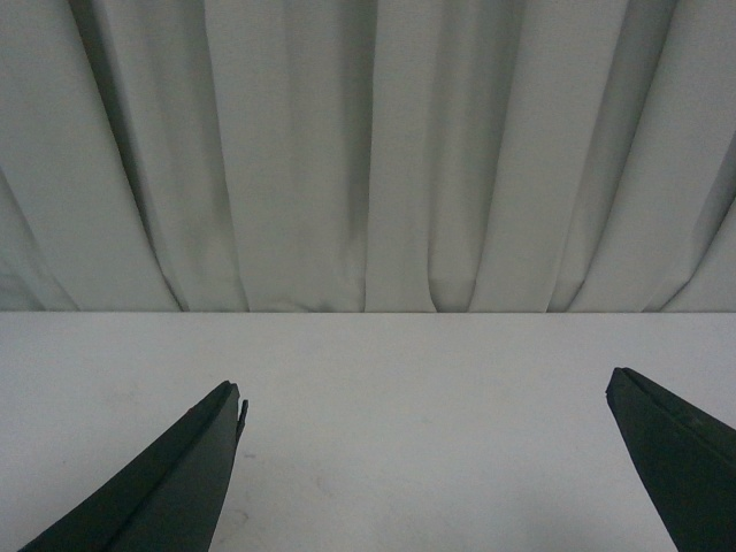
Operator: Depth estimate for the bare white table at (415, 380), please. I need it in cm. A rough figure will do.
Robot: 47cm
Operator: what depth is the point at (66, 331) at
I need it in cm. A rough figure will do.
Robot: 54cm
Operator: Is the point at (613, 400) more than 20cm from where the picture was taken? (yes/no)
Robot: no
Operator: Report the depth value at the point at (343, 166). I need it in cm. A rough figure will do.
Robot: 45cm
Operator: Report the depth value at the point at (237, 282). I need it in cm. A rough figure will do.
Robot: 54cm
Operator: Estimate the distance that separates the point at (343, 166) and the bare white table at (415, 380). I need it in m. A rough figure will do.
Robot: 0.23m
